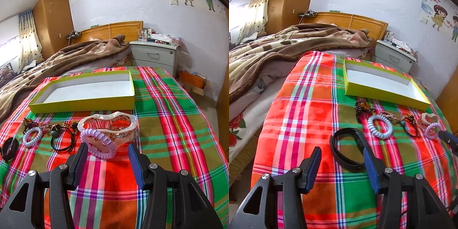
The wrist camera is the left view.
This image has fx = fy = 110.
Operator: Given the spot at x=65, y=96 and the spot at x=195, y=148, return the one farther from the camera. Use a full sentence.
Robot: For the spot at x=65, y=96 versus the spot at x=195, y=148, the deeper object is the spot at x=65, y=96.
Operator: Which one is deeper in the image, the spot at x=81, y=100 or the spot at x=82, y=29? Use a full sentence.
Robot: For the spot at x=82, y=29 versus the spot at x=81, y=100, the deeper object is the spot at x=82, y=29.
Operator: If I drew a straight line from the spot at x=82, y=29 to the spot at x=81, y=100, how long would it be (m)? Use a full sentence.
Robot: Going straight from the spot at x=82, y=29 to the spot at x=81, y=100 covers 2.047 m.
Operator: What's the distance to the spot at x=163, y=42 from the camera position (m)? Use a full sentence.
Robot: From the viewpoint of this photo, the spot at x=163, y=42 is 0.720 m away.
Operator: Looking at this photo, what's the depth of the spot at x=117, y=115 (m)? Use a full sentence.
Robot: The camera depth at the spot at x=117, y=115 is 0.164 m.
Operator: What's the distance to the spot at x=117, y=99 from the camera position (m)? Use a full sentence.
Robot: The range from the camera to the spot at x=117, y=99 is 0.209 m.
Operator: Measure how far the spot at x=195, y=148 and the spot at x=65, y=96 are from each other. Use m. Use a full sentence.
Robot: The Euclidean distance from the spot at x=195, y=148 to the spot at x=65, y=96 measures 0.333 m.
